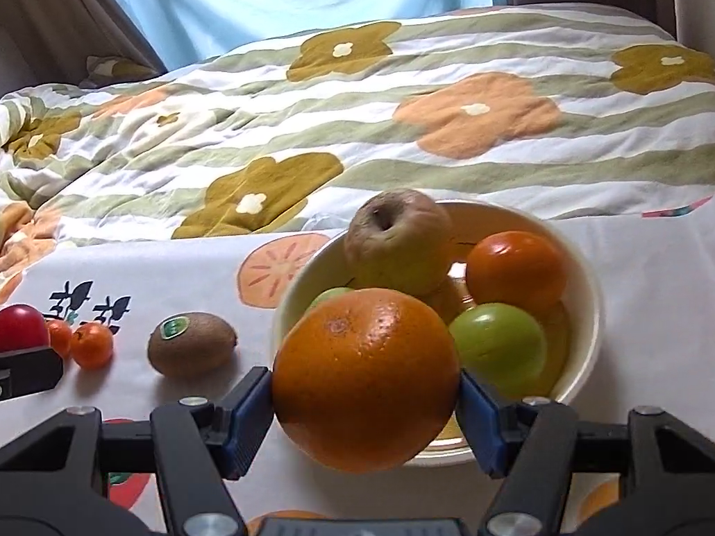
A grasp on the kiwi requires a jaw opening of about 0.05 m.
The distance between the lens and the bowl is 0.28 m.
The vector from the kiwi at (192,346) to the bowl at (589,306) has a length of 0.25 m.
